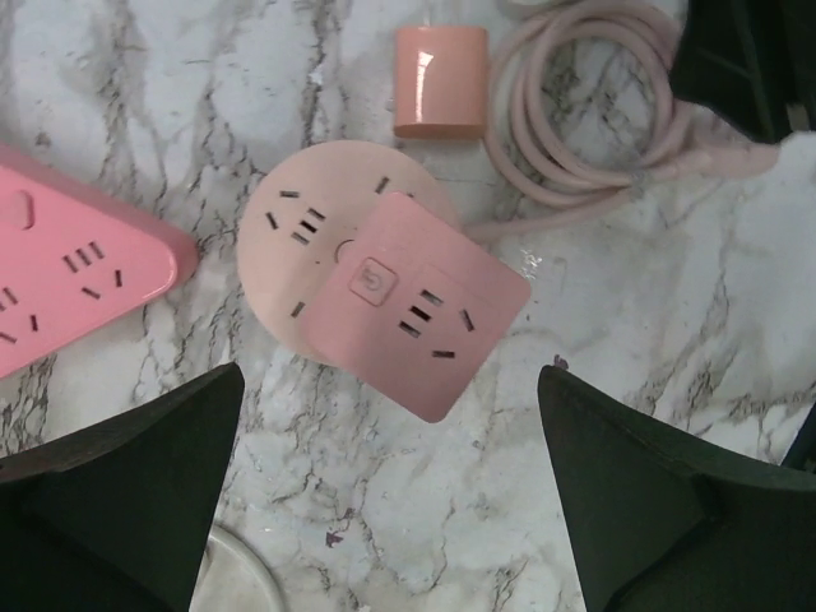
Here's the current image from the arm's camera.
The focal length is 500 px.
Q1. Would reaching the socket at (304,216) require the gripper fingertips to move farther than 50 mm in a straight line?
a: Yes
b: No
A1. a

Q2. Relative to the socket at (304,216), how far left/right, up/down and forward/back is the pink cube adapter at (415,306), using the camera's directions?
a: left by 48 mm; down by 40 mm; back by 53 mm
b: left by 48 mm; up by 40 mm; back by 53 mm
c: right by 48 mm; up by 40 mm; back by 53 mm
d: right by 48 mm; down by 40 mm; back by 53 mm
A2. d

